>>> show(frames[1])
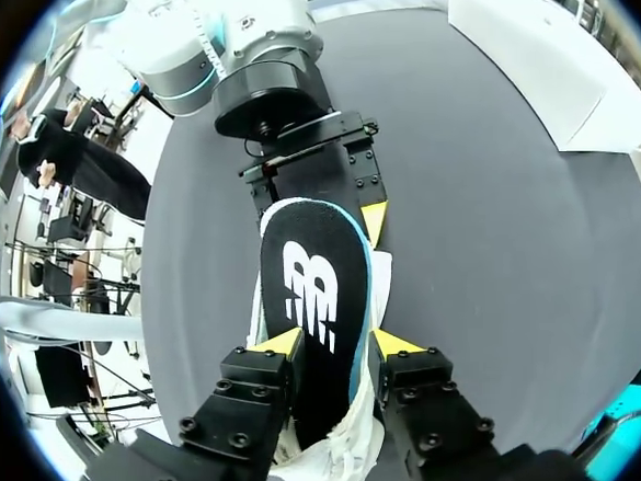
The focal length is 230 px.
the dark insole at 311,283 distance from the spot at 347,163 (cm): 17
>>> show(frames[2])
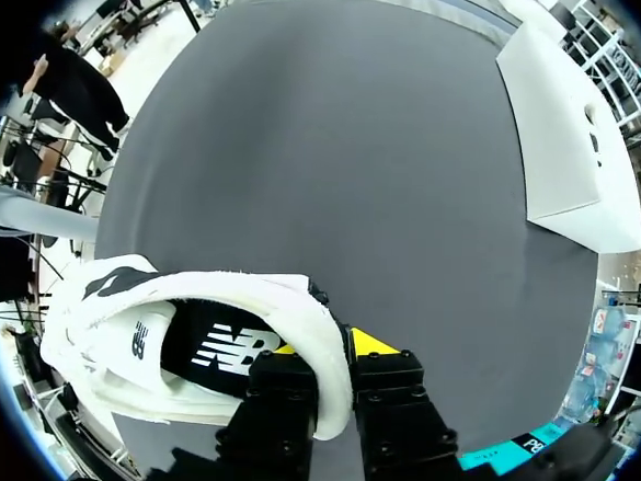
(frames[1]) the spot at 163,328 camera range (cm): 28
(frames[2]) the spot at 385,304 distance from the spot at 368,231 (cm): 8
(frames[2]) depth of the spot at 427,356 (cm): 22
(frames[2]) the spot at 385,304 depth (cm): 23
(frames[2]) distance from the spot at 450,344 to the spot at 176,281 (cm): 27
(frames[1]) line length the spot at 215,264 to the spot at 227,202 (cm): 8
